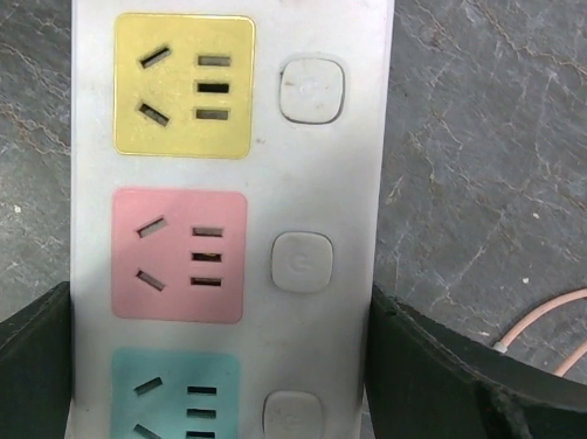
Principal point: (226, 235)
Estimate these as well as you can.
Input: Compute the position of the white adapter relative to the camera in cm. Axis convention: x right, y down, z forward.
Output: [0.1, -4.4, 12.0]
